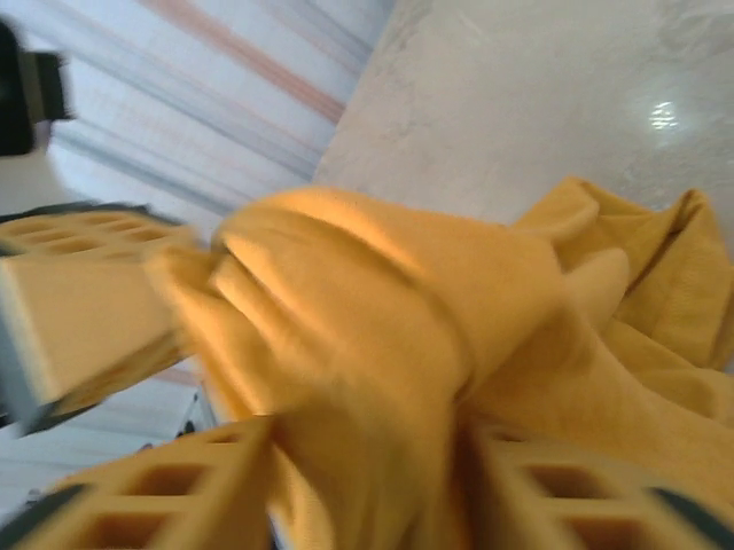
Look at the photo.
Q: Using the camera on my hand, how far up or down is the yellow cloth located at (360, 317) from where I point in mm? Reply in plain English.
A: To line the gripper up with the yellow cloth in its own frame, it must move 29 mm up.
